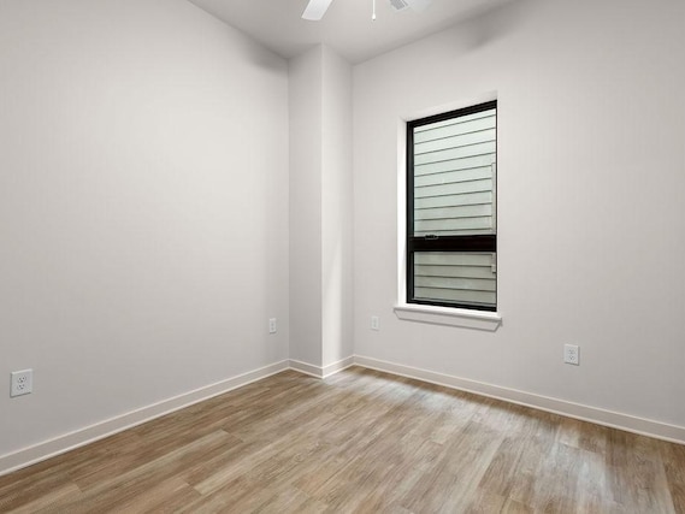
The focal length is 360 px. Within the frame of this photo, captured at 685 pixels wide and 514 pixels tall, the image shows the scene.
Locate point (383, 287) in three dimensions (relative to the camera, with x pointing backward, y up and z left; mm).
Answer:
(-3096, -258, -350)

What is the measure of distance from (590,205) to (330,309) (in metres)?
1.96

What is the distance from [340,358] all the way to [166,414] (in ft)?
4.48

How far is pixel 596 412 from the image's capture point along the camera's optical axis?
83.5 inches

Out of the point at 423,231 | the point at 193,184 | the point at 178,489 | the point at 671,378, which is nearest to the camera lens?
the point at 178,489

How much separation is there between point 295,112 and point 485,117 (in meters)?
1.54

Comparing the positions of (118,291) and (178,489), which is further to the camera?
(118,291)

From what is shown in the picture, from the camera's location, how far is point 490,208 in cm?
270

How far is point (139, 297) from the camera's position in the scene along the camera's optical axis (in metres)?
2.19

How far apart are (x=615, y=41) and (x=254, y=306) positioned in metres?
2.90

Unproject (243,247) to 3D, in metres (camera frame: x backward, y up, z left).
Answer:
(-2.80, 0.07, 0.76)

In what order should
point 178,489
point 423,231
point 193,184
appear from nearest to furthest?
point 178,489 → point 193,184 → point 423,231

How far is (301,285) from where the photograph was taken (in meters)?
3.07

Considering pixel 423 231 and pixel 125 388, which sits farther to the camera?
pixel 423 231

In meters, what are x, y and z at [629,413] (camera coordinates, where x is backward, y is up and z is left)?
(-2.04, -0.89, -1.63)

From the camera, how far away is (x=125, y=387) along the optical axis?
2.13 metres

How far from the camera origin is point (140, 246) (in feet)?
7.20

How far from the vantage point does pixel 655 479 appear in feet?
5.27

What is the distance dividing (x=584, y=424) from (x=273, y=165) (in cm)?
280

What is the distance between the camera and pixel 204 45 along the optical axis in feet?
8.26

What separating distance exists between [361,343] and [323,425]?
115 cm

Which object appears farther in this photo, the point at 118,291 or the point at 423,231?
the point at 423,231

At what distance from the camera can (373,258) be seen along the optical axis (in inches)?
124
